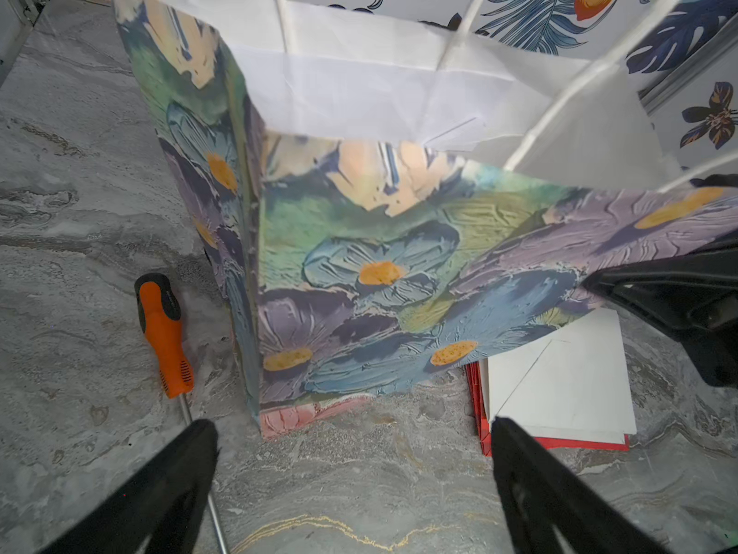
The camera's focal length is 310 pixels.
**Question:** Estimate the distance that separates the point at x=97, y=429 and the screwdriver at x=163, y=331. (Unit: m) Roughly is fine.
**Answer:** 0.09 metres

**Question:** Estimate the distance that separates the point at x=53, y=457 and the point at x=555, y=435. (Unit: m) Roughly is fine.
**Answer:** 0.48 metres

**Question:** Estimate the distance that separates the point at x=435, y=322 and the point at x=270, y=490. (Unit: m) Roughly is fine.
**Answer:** 0.22 metres

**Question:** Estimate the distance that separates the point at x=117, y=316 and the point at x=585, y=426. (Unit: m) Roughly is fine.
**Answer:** 0.51 metres

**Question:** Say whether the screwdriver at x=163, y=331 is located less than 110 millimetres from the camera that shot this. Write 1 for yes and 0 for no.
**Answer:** 0

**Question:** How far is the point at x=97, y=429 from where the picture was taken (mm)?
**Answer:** 251 millimetres

